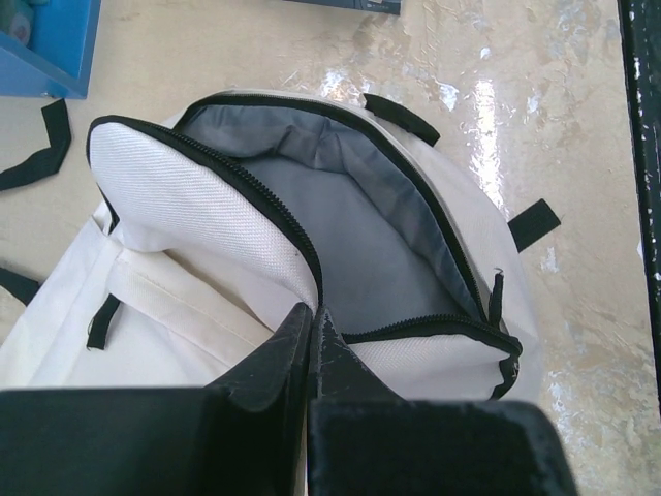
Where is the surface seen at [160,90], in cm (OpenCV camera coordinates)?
(-16.7, -15.2, 37.7)

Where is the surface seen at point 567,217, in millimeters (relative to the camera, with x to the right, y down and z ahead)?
(184, -27, 319)

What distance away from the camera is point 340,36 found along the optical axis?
1.176 feet

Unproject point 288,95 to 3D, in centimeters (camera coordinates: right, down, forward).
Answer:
(-3.9, -12.5, 32.3)

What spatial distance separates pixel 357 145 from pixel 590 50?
0.212m

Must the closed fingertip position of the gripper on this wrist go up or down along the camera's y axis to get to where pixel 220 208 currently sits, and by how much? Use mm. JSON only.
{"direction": "up", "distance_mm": 40}

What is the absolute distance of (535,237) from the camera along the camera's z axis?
0.320 metres

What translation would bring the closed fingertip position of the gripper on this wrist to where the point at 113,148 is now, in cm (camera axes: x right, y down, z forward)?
(-8.5, -6.7, 1.8)

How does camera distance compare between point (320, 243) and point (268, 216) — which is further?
point (320, 243)

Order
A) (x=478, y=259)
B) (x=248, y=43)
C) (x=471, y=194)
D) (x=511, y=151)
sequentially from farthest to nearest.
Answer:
(x=248, y=43) → (x=511, y=151) → (x=471, y=194) → (x=478, y=259)

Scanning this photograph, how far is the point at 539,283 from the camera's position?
0.318m

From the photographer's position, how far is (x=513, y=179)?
1.074 feet

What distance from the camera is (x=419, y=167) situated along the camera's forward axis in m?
0.302

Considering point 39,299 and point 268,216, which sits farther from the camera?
point 39,299

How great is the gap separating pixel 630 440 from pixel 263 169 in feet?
1.157

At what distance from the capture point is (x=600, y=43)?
328mm

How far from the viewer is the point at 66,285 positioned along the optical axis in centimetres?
30.8

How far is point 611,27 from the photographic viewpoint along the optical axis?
32.8 cm

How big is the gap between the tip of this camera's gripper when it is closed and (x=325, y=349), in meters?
0.046

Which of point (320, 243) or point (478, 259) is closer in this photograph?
point (478, 259)

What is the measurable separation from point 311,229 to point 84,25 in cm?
30.3

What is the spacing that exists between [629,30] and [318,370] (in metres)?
0.395

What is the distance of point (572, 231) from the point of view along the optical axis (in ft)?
1.042

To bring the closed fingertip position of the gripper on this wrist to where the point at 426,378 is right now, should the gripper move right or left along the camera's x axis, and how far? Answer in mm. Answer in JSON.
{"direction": "right", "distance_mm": 47}

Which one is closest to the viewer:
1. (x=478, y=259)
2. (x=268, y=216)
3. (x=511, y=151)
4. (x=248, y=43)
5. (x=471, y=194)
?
(x=268, y=216)

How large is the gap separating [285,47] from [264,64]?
2.5cm

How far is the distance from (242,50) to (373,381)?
369mm
